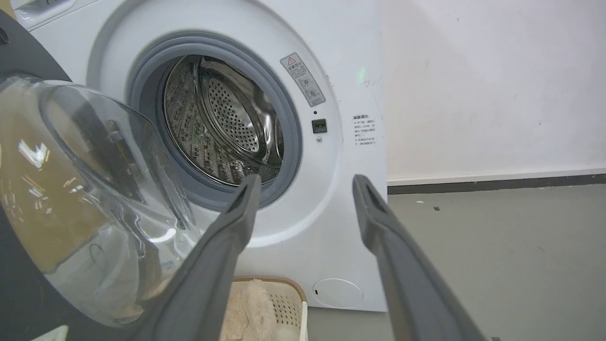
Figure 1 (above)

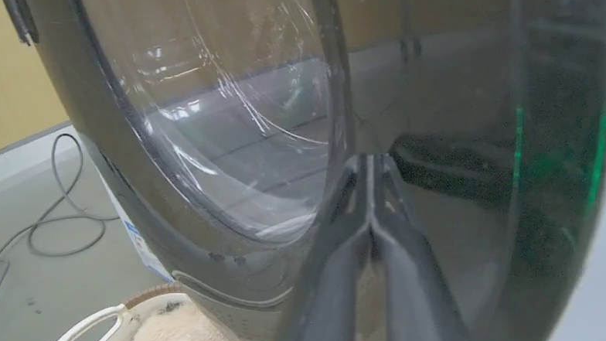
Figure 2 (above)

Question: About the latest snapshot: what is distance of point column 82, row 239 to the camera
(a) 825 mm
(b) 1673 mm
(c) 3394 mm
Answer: a

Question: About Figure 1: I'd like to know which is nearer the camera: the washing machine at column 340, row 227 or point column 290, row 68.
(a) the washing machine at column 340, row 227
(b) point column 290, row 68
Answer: b

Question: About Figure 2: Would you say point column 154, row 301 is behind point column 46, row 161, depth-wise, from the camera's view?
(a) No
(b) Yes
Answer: a

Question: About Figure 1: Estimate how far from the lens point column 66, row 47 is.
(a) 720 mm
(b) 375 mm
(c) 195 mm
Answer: b

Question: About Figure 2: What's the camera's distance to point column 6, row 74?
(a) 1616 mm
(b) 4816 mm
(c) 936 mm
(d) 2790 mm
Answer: c

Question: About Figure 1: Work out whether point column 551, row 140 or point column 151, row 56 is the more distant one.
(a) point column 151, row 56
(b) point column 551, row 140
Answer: b

